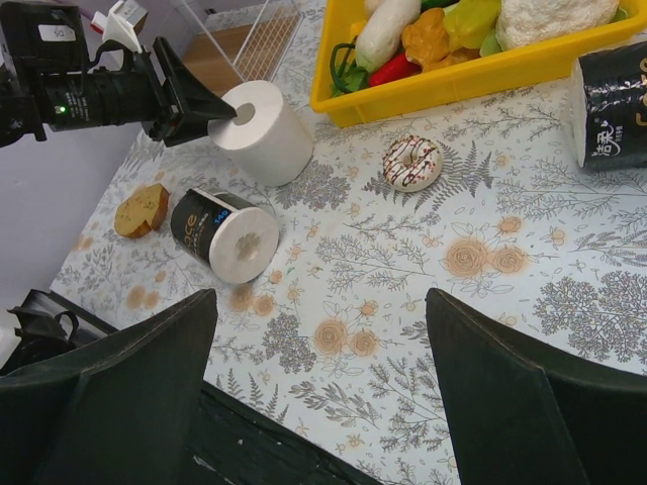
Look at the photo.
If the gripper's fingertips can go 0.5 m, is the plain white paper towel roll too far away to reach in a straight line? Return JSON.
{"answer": false}
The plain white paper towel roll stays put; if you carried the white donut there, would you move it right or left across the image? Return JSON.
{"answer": "left"}
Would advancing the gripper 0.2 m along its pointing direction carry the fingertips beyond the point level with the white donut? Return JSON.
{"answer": false}
